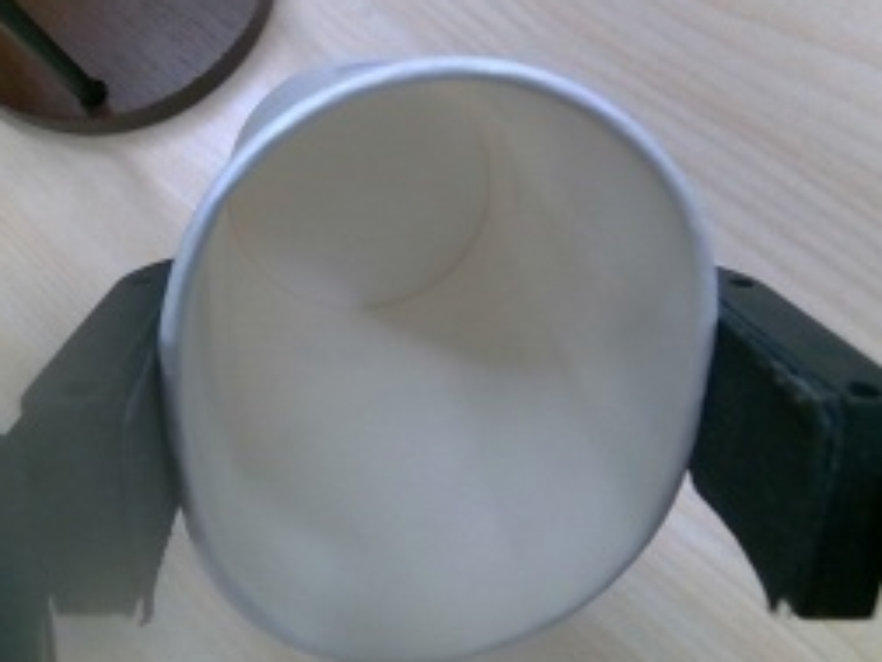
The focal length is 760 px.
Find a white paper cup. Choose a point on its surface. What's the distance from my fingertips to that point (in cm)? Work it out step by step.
Where the fingertips would meet: pixel (422, 306), depth ≈ 11.2 cm
White paper cup: pixel (439, 334), depth ≈ 14.5 cm
Forward = object depth − fingertip depth = 14.5 − 11.2 = 3.3 cm
Right of the fingertips ≈ 0.6 cm
Down from the fingertips ≈ 0.7 cm
Total distance = √(forward² + right² + down²) = √(3.3² + 0.6² + 0.7²) = 3.4 cm
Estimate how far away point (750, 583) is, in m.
0.185
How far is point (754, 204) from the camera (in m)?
0.206
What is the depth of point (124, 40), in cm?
22.1
